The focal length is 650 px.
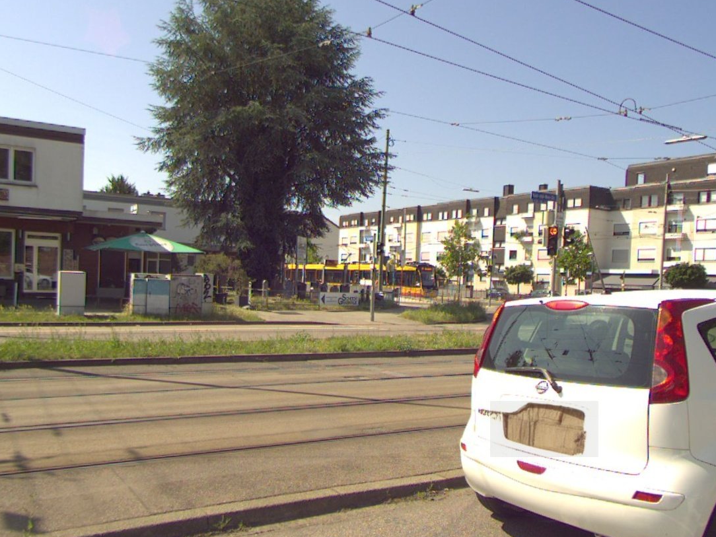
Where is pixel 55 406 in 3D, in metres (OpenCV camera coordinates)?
(-3.23, 1.41, 6.67)

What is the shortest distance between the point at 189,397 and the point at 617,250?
73.7m

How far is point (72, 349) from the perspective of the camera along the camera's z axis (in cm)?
1003

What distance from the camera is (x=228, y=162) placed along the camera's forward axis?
117 ft

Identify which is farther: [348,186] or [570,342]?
[348,186]

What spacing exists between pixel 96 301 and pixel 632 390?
2356 cm

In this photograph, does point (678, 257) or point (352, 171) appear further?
point (678, 257)

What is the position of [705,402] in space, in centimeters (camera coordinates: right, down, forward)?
(171, 64, 333)

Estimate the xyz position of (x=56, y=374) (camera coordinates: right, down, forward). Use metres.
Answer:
(-4.25, 1.43, 8.83)

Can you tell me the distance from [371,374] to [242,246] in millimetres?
28655

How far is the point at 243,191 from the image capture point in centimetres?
3760

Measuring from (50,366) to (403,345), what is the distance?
22.9 feet

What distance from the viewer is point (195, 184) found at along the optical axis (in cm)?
3624

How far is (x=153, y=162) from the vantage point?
124 ft

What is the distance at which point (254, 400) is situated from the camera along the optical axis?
7708mm

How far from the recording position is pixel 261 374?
9.62 meters

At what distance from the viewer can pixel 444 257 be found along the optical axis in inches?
3062

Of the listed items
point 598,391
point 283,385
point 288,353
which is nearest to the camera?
point 598,391

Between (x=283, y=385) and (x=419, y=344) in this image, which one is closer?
(x=283, y=385)

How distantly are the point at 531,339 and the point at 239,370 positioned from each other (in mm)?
6371

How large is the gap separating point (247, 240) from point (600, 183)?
176 ft

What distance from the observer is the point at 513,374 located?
3.90 meters

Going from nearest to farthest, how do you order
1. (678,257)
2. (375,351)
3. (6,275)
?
(375,351)
(6,275)
(678,257)
